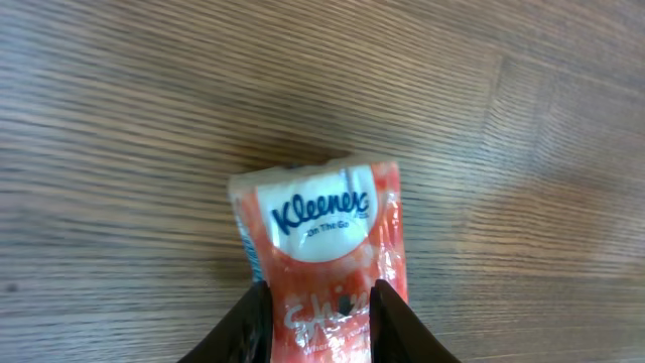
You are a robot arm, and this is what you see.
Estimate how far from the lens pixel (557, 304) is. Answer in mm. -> Approx. 185 mm
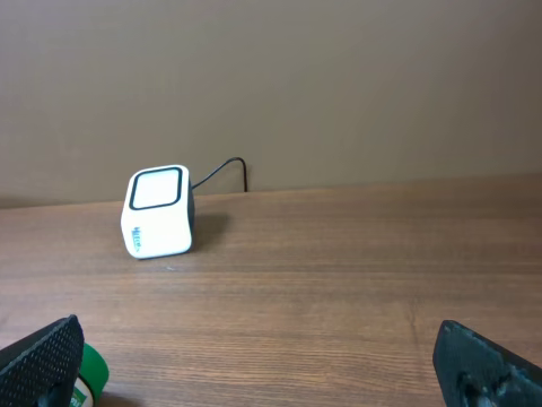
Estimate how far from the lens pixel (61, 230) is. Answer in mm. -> Approx. 601 mm
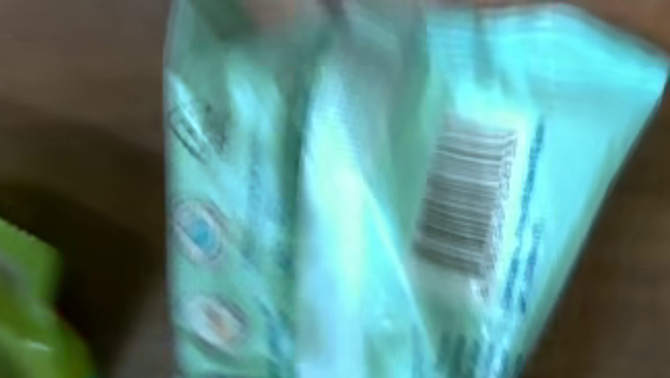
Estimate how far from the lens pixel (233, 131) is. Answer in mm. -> Approx. 116 mm
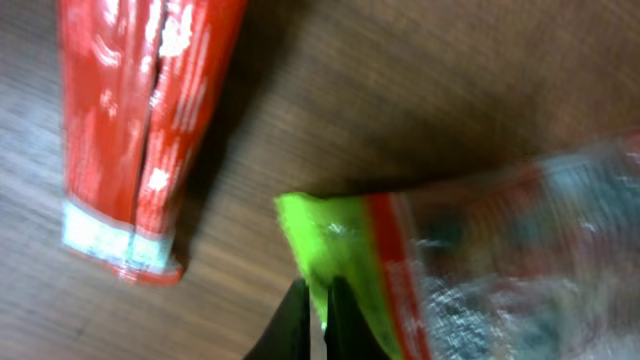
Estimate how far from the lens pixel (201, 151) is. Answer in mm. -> Approx. 90 mm
